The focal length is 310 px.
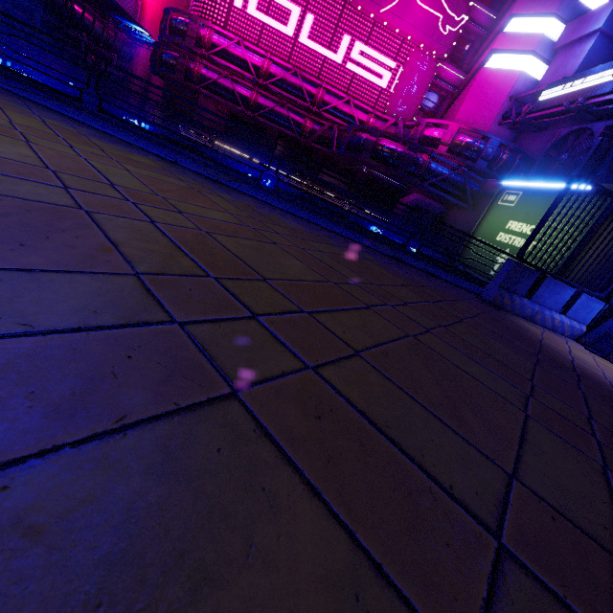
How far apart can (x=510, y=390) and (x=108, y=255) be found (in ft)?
9.16

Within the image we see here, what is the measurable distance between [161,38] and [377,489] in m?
38.6

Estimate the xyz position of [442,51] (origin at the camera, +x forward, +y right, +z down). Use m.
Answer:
(26.89, 11.97, -22.39)

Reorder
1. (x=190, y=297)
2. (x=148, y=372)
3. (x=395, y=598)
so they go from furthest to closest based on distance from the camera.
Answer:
(x=190, y=297), (x=148, y=372), (x=395, y=598)

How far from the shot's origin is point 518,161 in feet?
70.7

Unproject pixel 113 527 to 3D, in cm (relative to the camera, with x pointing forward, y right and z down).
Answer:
(61, -39, 44)

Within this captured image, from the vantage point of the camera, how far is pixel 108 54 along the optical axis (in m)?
29.5

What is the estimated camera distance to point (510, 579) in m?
0.88

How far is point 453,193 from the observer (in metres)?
22.5

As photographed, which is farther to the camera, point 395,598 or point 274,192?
point 274,192

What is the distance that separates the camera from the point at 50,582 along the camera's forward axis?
51 cm

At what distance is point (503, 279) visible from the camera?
21.0ft

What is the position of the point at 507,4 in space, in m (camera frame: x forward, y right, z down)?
(25.64, 16.79, -25.28)

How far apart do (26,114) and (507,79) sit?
32673 mm

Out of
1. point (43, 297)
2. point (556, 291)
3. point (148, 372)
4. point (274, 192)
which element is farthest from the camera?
point (274, 192)

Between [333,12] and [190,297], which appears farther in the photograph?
[333,12]

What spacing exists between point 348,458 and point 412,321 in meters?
2.06

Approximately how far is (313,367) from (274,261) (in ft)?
4.89

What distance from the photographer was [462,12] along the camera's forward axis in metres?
25.9

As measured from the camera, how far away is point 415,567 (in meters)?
0.79

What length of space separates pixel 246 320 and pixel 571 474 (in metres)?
1.83

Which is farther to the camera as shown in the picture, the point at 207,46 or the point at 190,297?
the point at 207,46

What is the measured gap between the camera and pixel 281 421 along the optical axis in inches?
41.5
